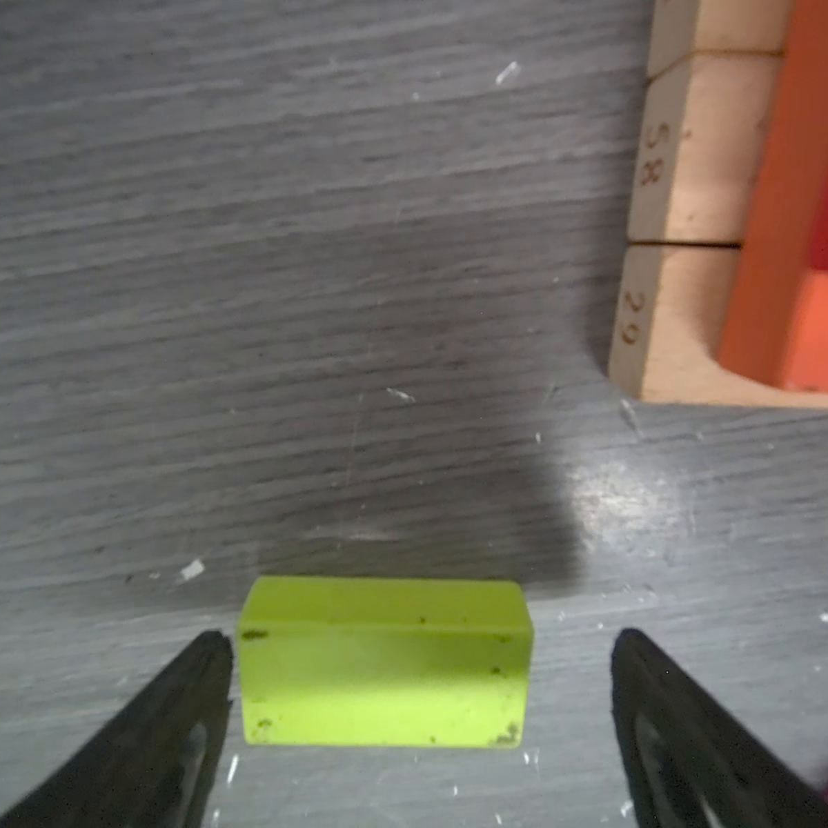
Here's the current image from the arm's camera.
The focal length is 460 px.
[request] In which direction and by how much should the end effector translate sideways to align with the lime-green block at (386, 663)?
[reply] left 5 millimetres
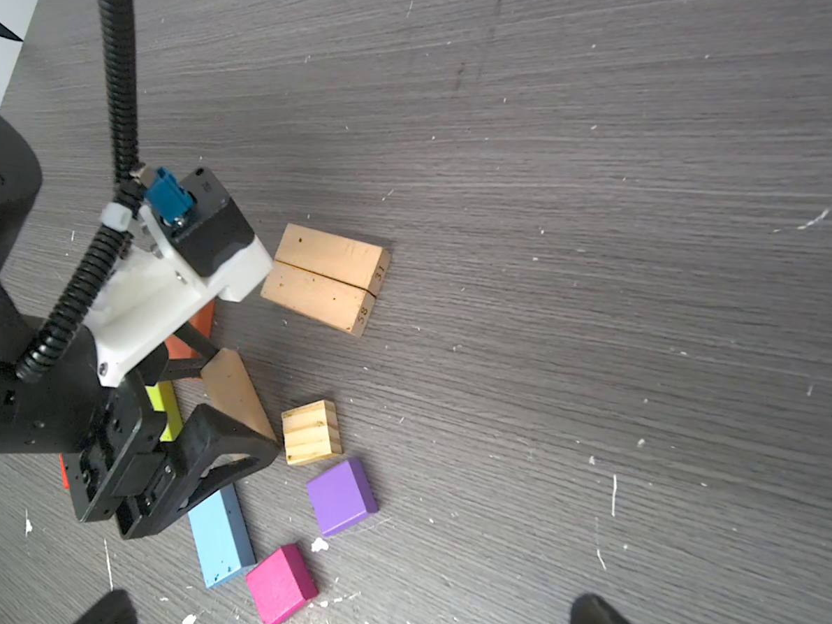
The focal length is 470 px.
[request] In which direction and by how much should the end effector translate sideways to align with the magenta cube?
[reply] left 37 millimetres
